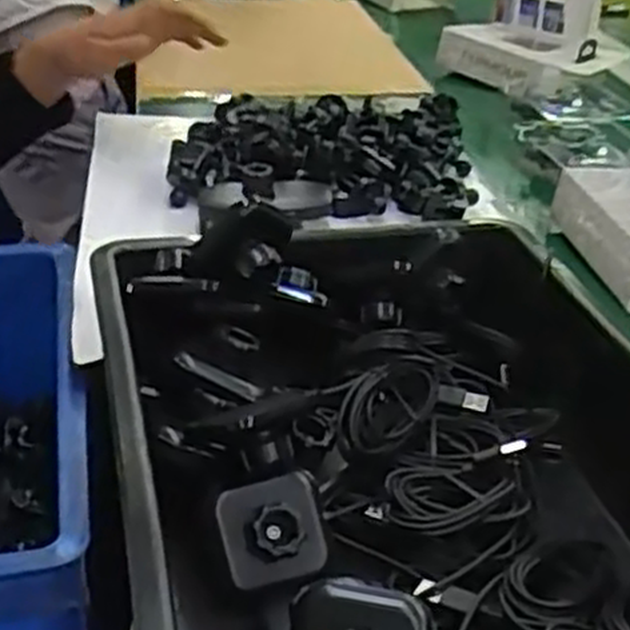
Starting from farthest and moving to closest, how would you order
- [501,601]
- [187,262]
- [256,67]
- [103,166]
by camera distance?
1. [256,67]
2. [103,166]
3. [187,262]
4. [501,601]

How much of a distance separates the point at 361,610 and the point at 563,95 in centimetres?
88.8

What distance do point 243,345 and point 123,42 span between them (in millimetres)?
506

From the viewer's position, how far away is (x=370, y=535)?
17.79 inches

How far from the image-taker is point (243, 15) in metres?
1.643

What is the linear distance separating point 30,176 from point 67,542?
96.3 centimetres

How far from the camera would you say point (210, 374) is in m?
0.491

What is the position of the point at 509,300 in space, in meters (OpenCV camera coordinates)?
(0.121, -0.008, 0.580)

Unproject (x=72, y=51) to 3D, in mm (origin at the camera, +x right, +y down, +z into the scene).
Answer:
(-236, -255, 940)

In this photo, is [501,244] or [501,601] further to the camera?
[501,244]

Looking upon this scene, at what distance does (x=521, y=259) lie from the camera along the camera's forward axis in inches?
22.98

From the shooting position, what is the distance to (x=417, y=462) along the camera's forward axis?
1.589ft

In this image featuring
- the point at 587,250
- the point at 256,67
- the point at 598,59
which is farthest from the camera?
the point at 256,67

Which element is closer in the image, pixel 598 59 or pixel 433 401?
pixel 433 401

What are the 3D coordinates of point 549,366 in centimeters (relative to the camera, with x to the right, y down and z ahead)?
(14.0, 3.1, 55.5)

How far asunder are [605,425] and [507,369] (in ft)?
0.259

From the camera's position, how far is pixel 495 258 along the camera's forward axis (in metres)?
0.592

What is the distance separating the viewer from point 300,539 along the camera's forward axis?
1.383 ft

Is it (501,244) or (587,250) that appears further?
(587,250)

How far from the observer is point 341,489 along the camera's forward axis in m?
0.472

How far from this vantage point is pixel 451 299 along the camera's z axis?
599 mm

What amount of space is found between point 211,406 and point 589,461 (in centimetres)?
21.1

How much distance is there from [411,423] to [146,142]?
630mm
